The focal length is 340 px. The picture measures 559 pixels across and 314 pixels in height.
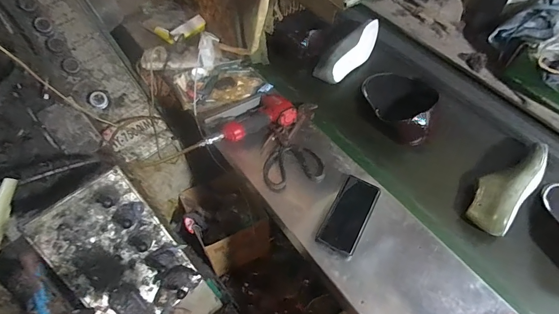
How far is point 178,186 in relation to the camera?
135.9 cm

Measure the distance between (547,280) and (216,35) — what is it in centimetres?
109.1

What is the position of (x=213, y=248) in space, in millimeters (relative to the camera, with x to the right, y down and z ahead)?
(-245, 340, 1273)

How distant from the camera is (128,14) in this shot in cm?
137.0

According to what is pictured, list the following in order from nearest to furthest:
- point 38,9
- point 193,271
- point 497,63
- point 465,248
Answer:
point 465,248 → point 193,271 → point 497,63 → point 38,9

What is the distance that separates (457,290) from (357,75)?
2.094 feet

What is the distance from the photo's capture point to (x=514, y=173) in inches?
29.03

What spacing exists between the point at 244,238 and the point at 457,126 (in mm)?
1003

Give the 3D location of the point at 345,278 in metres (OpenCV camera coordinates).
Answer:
(0.126, 0.233, 0.658)

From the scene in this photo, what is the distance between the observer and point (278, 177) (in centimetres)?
76.9

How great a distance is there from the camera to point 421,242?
0.69 metres

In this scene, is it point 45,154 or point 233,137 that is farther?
point 45,154

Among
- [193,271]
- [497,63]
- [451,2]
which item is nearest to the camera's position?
[193,271]

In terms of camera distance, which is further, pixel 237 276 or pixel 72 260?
pixel 237 276

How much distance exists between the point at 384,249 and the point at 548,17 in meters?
0.73

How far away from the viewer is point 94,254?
79.3 cm

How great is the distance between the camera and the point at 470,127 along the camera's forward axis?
86.4cm

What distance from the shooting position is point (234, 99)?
0.92 metres

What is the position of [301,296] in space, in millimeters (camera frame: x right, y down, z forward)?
(92, 590, 1455)

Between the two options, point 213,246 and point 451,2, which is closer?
point 451,2

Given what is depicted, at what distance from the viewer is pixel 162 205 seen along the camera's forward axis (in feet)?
4.49

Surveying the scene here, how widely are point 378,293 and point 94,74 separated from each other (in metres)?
1.09

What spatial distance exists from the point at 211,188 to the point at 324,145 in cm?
76.8
